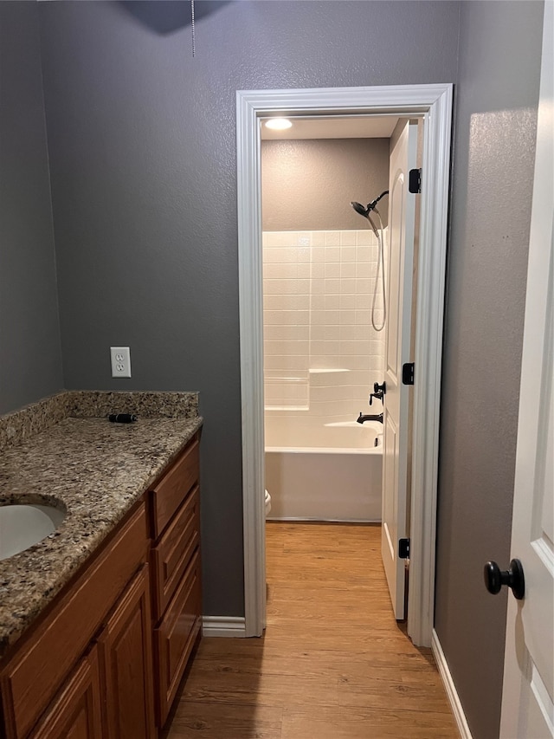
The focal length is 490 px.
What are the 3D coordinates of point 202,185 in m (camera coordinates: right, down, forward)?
(-0.28, -0.71, 1.90)

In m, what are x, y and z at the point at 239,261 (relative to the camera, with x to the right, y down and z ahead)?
(-0.14, -0.42, 1.90)

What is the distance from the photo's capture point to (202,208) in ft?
6.28

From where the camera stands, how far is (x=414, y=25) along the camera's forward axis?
5.75ft

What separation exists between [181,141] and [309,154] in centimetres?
181

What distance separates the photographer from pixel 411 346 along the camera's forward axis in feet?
6.75

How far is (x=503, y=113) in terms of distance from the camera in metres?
1.29

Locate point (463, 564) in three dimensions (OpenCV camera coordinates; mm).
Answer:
(619, 647, 1641)

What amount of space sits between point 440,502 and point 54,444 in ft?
4.75

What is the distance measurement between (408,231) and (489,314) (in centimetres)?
69

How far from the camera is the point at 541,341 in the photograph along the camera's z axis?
2.52ft

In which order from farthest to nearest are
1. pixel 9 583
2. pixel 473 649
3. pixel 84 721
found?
pixel 473 649
pixel 84 721
pixel 9 583

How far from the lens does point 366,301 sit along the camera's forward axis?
366 centimetres

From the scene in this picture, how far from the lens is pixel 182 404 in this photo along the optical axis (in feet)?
6.57

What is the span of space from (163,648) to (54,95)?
201cm

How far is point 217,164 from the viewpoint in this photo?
1.88m

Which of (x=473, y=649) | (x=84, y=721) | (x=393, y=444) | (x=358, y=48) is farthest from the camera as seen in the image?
(x=393, y=444)

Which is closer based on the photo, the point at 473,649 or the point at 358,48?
the point at 473,649

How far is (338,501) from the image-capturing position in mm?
3137

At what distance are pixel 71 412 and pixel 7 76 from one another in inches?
48.5

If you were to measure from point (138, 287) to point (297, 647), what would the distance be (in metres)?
1.62

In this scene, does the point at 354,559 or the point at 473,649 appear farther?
the point at 354,559

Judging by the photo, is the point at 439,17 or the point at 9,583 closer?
the point at 9,583
